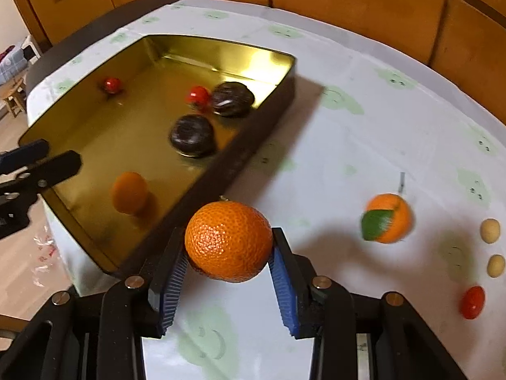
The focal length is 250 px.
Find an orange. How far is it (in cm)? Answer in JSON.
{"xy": [229, 238], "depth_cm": 9.7}
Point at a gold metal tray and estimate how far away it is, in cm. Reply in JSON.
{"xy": [120, 133], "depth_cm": 30.0}
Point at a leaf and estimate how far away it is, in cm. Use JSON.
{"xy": [376, 221], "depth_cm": 16.4}
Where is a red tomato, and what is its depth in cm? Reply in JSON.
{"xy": [199, 96], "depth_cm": 27.4}
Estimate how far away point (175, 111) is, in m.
0.306
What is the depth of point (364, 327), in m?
0.061
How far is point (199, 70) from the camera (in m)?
0.350
